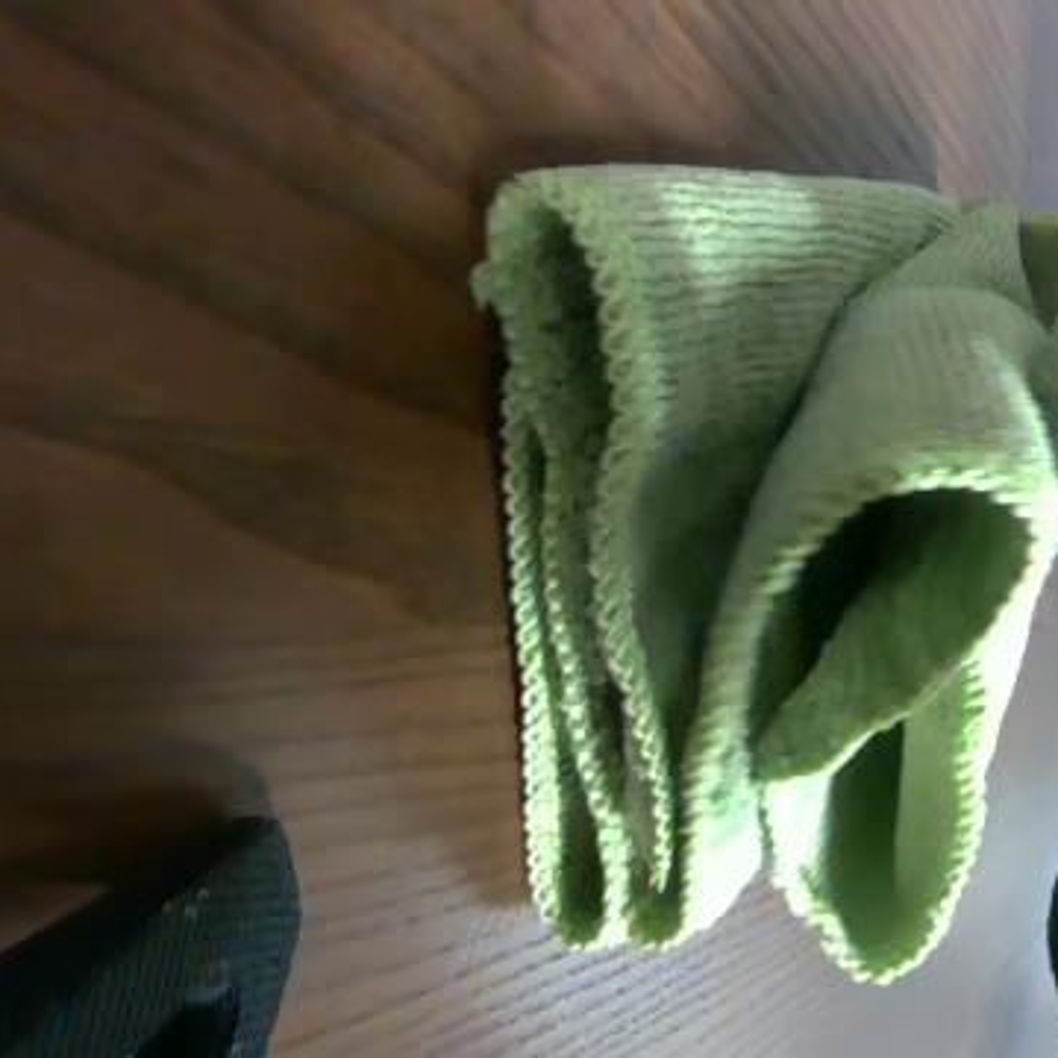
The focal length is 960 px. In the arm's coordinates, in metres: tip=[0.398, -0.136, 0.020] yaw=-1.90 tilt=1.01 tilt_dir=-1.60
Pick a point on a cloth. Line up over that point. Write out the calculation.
Cloth: pixel (777, 407)
Going straight down, the gripper lands at: (412, 777)
Gap right in the image ≈ 0.045 m
Gap up in the image ≈ 0.043 m
Image right, in the arm's axes = (cos(yaw), sin(yaw)) = (cos(-1.90), sin(-1.90)) = (-0.323, -0.946)
Image up, in the arm's axes = (-sin(yaw), cos(yaw)) = (0.946, -0.323)
Move = gap right × image right + gap up × image up = 0.045 × (-0.323, -0.946) + 0.043 × (0.946, -0.323) = (0.026, -0.056) m
Goal = tip + move = (0.398, -0.136) + (0.026, -0.056) = (0.424, -0.192) m
Length of the move = √(0.026² + (-0.056)²) = 0.062 m
Lined up before the move (within 0.02 m)? 0.062 ≥ 0.02, so no
